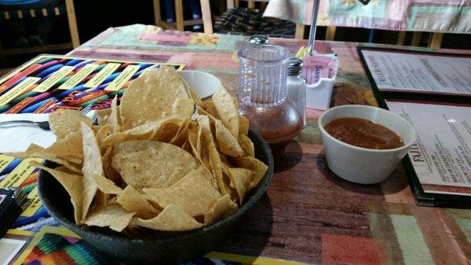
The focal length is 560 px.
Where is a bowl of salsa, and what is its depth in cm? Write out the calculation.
Location: (364, 141)
Opposite edges: (321, 136), (409, 147)
Apparent size = √((409 − 321)² + (147 − 136)²) = 89 px
True size ≈ 10.1 cm
Distance = focal length × true size / apparent size = 560 × 10.1 / 89 = 63.6 cm
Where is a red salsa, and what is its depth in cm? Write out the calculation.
Location: (363, 134)
Opposite edges: (325, 125), (403, 143)
Apparent size = √((403 − 325)² + (143 − 125)²) = 80 px
True size ≈ 9.4 cm
Distance = focal length × true size / apparent size = 560 × 9.4 / 80 = 65.8 cm
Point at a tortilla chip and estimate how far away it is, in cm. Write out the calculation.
Location: (89, 167)
Opposite edges: (84, 218), (90, 127)
Apparent size = √((90 − 84)² + (218 − 127)²) = 91 px
True size ≈ 8.7 cm
Distance = focal length × true size / apparent size = 560 × 8.7 / 91 = 53.5 cm
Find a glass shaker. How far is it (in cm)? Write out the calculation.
Location: (268, 95)
Opposite edges: (256, 45), (282, 154)
Apparent size = √((282 − 256)² + (154 − 45)²) = 112 px
True size ≈ 13.3 cm
Distance = focal length × true size / apparent size = 560 × 13.3 / 112 = 66.5 cm
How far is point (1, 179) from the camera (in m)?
0.643
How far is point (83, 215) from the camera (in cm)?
51.6
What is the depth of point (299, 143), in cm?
72.1
